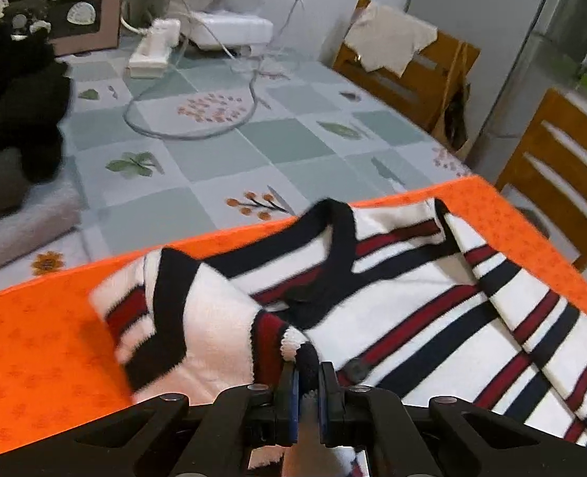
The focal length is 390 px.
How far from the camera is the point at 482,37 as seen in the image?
106.1 cm

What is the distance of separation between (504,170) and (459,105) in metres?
0.255

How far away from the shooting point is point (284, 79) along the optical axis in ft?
2.108

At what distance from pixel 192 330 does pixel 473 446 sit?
0.456 ft

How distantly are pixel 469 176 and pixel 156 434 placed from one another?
21.68 inches

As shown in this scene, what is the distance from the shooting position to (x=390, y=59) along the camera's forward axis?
1071mm

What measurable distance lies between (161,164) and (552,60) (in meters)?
1.289

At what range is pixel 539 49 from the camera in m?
0.935

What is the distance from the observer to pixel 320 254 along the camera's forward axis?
334mm

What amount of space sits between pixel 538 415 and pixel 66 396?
34.9 cm

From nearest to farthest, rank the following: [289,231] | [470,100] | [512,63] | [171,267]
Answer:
1. [171,267]
2. [289,231]
3. [512,63]
4. [470,100]

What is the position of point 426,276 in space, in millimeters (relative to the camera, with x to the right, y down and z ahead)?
(118, 32, 336)

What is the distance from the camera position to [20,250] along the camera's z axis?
261 millimetres

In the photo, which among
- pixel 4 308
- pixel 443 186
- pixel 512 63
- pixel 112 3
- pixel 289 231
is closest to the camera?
pixel 4 308

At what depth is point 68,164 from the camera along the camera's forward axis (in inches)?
14.35

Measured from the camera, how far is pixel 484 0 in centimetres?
100.0

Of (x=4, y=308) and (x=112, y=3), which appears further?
(x=112, y=3)

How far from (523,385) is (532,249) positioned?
0.225m

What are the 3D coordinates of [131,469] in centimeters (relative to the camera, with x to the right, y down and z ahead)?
(-3.1, 4.2, 6.0)

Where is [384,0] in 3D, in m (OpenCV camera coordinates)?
(0.310, -0.848, 1.186)

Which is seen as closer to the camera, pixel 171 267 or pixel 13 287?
pixel 171 267

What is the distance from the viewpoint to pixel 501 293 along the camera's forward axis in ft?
1.045

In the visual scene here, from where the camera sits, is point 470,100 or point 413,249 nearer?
point 413,249
